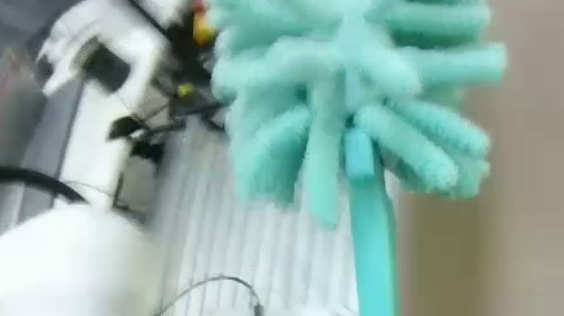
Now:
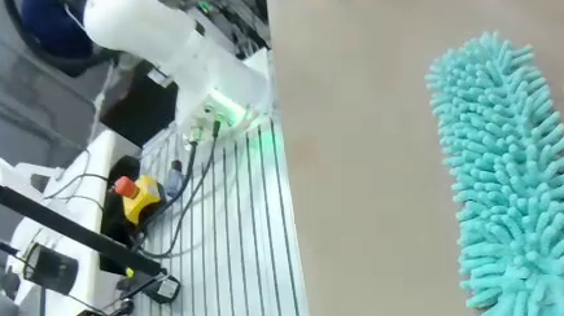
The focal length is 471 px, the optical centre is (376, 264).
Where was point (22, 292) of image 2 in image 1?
[54, 83]
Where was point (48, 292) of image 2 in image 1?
[87, 89]
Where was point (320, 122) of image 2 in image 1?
hidden
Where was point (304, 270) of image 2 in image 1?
hidden
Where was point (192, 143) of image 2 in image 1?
out of view
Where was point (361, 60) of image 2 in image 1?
out of view
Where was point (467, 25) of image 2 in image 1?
out of view
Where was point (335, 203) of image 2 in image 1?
hidden
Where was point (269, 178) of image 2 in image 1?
hidden
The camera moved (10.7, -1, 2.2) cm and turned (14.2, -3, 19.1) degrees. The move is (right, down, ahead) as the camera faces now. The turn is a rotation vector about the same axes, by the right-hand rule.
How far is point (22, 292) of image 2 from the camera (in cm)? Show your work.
Same point in image 1: (54, 83)
Lens distortion: too large to triangulate
Depth ≈ 95.0 cm
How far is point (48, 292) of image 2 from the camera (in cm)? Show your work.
Same point in image 1: (87, 89)
Lens distortion: too large to triangulate
Depth ≈ 86.8 cm
